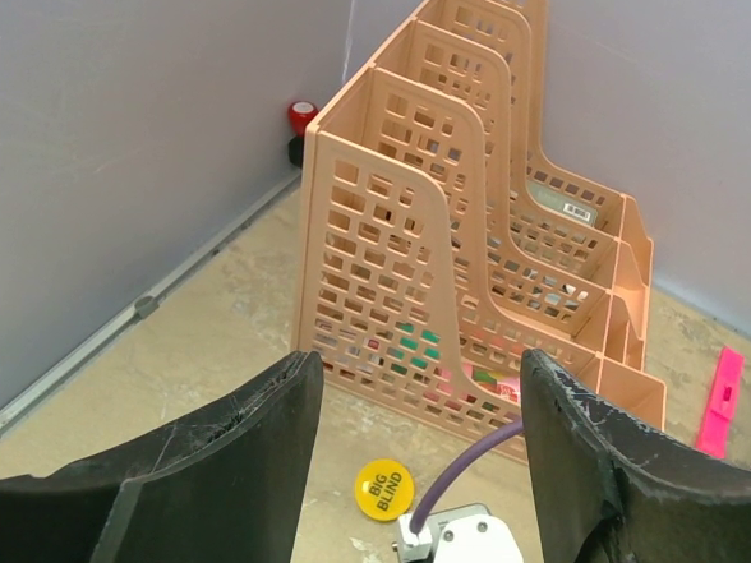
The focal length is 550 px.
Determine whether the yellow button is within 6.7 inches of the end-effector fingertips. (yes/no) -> No.
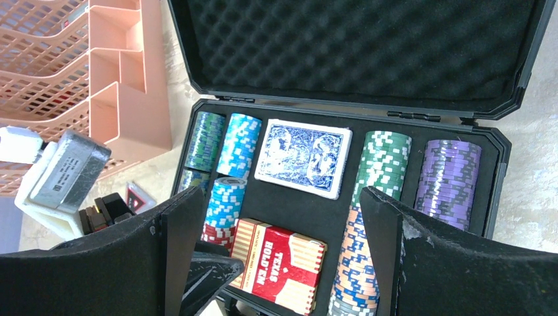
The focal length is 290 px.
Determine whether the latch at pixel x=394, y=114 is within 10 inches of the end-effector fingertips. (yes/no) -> Yes.
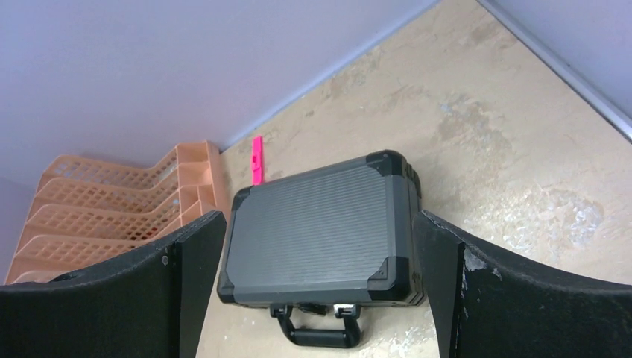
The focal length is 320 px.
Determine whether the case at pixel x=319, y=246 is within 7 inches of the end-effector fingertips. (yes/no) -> No.
